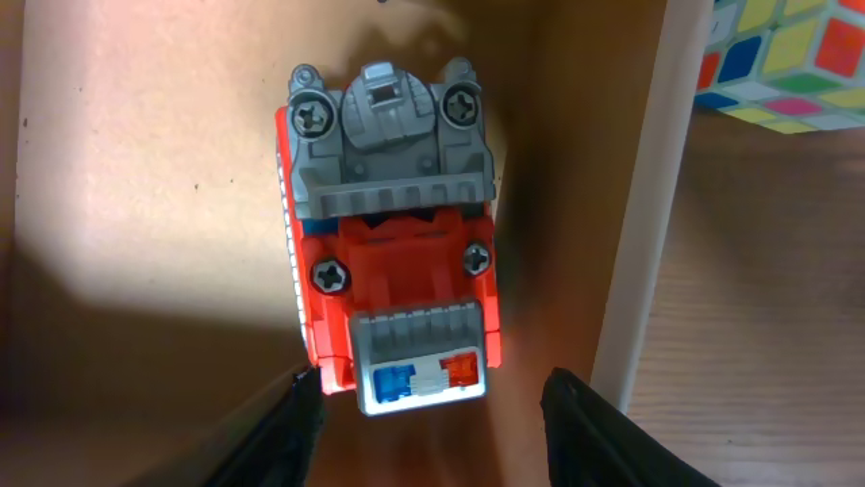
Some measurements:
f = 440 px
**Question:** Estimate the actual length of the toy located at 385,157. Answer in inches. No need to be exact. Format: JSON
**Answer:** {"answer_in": 4}

